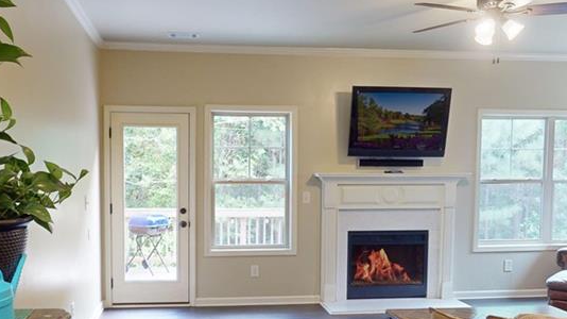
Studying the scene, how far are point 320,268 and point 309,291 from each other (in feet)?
0.89

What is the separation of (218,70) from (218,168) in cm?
97

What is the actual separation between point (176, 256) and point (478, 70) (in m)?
3.70

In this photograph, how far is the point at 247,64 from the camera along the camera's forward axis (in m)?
5.18

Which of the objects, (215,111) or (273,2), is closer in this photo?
(273,2)

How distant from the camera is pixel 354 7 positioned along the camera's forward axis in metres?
4.00

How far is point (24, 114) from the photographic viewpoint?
8.07 feet

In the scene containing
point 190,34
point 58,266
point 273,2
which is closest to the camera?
point 58,266

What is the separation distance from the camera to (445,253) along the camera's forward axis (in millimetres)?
5458

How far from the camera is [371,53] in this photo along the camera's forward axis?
212 inches

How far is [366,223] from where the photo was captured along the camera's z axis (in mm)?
5297

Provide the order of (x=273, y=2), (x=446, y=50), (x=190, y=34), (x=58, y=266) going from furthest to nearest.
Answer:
1. (x=446, y=50)
2. (x=190, y=34)
3. (x=273, y=2)
4. (x=58, y=266)

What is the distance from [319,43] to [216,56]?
101 cm

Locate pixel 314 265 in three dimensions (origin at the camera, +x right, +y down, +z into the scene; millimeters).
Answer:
(316, 1110, 5240)

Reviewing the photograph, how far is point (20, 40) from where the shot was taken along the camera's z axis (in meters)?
2.48

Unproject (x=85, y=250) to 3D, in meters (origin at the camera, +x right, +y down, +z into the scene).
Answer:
(-1.61, 0.73, 3.94)

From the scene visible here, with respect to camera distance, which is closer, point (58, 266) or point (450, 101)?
point (58, 266)

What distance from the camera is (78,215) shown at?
3.62 metres

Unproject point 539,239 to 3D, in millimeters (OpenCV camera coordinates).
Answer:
(2775, 893, 5688)

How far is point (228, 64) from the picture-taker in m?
5.14

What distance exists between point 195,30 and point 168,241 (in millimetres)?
2066

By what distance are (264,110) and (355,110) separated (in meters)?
0.90

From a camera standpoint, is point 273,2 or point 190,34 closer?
point 273,2
